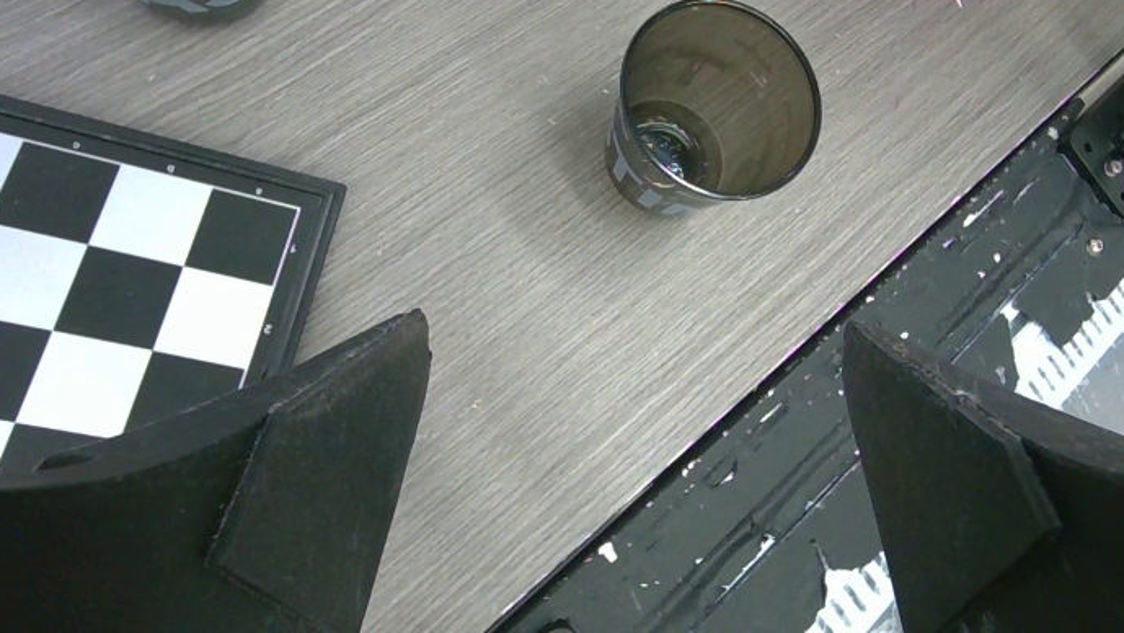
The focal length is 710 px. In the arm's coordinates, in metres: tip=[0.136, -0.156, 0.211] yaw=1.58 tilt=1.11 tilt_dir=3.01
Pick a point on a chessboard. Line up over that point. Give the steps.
Chessboard: at (144, 242)
Where the gripper would land: (524, 370)
Offset right in the image ≈ -0.160 m
Offset up in the image ≈ 0.048 m
Image right, in the arm's axes = (cos(yaw), sin(yaw)) = (cos(1.58), sin(1.58)) = (-0.009, 1.000)
Image up, in the arm's axes = (-sin(yaw), cos(yaw)) = (-1.000, -0.009)
Move = offset right × image right + offset up × image up = -0.160 × (-0.009, 1.000) + 0.048 × (-1.000, -0.009) = (-0.047, -0.160) m
Target = tip + move = (0.136, -0.156) + (-0.047, -0.160) = (0.089, -0.316) m
Distance to move = √((-0.047)² + (-0.160)²) = 0.167 m
Already lined up (within 0.02 m)? 0.167 ≥ 0.02, so no
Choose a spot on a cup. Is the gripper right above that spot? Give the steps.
Cup: at (715, 118)
Where the gripper would land: (524, 370)
Offset right in the image ≈ 0.087 m
Offset up in the image ≈ 0.125 m
Image right, in the arm's axes = (cos(yaw), sin(yaw)) = (cos(1.58), sin(1.58)) = (-0.009, 1.000)
Image up, in the arm's axes = (-sin(yaw), cos(yaw)) = (-1.000, -0.009)
Move = offset right × image right + offset up × image up = 0.087 × (-0.009, 1.000) + 0.125 × (-1.000, -0.009) = (-0.126, 0.086) m
Target = tip + move = (0.136, -0.156) + (-0.126, 0.086) = (0.010, -0.070) m
Distance to move = √((-0.126)² + 0.086²) = 0.153 m
Lined up (within 0.02 m)? 0.153 ≥ 0.02, so no
